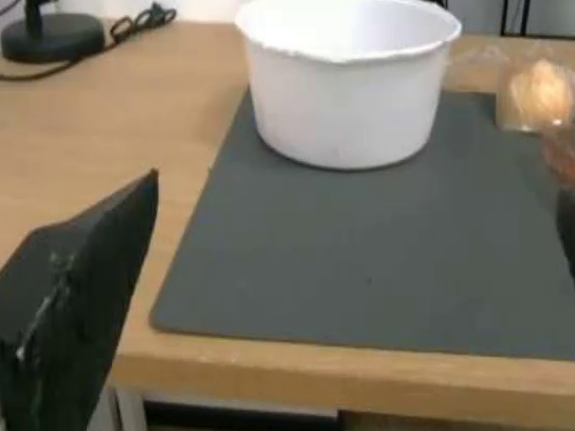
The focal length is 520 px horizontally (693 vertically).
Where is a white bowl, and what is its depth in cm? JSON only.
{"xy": [345, 63], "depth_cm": 43.7}
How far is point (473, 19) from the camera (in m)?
2.945
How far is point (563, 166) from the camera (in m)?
0.471
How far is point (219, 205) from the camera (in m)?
0.448
